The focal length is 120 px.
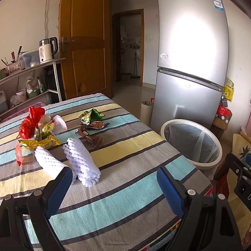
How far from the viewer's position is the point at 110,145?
0.848 ft

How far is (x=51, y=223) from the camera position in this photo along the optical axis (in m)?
0.101

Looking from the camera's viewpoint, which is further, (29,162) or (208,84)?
(208,84)

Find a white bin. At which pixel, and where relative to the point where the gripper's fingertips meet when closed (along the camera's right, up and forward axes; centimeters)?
(192,143), offset (30.5, -2.5, 32.9)

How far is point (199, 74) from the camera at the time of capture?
59.4 cm

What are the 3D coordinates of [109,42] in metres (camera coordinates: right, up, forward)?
(-0.200, 1.183, 1.373)

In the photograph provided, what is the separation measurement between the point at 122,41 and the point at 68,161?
149.31 inches

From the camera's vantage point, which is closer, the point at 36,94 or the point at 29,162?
the point at 29,162

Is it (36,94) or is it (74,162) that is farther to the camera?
(36,94)

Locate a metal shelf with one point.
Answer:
(10, 77)

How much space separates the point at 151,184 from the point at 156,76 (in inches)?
102.65

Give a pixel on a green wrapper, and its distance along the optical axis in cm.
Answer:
(91,115), 31.4 cm

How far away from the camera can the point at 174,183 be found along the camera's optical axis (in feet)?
0.264

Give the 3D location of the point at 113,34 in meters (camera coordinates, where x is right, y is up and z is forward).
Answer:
(-0.237, 2.329, 2.355)

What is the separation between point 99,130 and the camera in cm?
30.0

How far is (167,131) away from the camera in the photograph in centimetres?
43.5

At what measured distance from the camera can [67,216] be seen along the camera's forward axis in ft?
0.390

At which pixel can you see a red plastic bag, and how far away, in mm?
(31,121), 257 mm

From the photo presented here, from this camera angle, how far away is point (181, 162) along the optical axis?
219mm

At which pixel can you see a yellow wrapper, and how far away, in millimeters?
(43, 144), 212 millimeters

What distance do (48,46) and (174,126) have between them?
1.125 m

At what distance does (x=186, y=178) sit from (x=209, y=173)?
0.199 meters

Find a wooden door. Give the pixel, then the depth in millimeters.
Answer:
(83, 50), 1127 millimeters
